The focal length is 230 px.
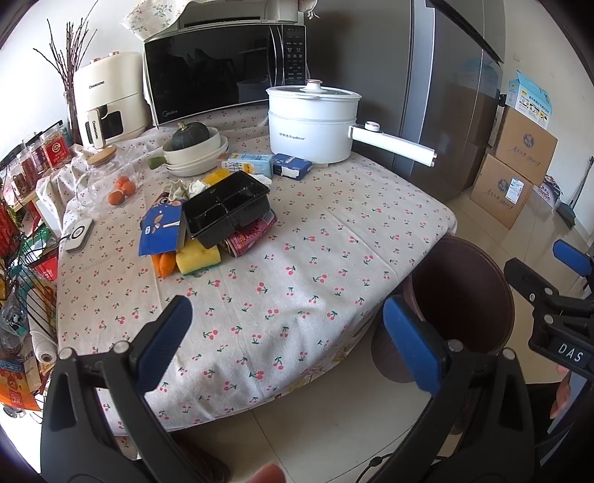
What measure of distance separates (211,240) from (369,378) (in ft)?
1.58

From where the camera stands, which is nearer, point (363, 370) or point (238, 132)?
point (363, 370)

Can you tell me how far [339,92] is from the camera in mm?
497

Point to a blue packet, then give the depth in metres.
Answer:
(161, 232), 0.290 metres

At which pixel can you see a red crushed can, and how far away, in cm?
(248, 233), 30.7 cm

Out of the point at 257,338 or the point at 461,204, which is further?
the point at 461,204

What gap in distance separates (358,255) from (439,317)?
393mm

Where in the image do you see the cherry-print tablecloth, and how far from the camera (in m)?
(297, 268), 0.300 m

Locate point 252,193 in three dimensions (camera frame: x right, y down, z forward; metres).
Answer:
(-0.046, -0.053, 0.299)

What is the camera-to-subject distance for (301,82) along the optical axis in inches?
22.71

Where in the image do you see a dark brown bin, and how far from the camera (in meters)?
(460, 297), 0.403 meters

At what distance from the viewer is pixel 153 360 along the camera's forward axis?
6.5 centimetres

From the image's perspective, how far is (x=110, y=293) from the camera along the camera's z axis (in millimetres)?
266

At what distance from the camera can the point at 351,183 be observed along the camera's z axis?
469 millimetres

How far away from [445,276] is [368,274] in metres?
0.29

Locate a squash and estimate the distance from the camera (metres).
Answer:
[193,143], 0.473 metres

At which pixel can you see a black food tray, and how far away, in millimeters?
(226,207), 296 millimeters

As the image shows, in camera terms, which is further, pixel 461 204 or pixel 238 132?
pixel 461 204

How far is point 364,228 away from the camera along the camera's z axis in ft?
1.17

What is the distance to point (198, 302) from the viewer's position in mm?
270

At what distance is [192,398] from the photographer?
0.18 m

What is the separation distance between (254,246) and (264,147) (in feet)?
1.24

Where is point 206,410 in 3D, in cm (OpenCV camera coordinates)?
(-9.2, 20.2, 19.1)
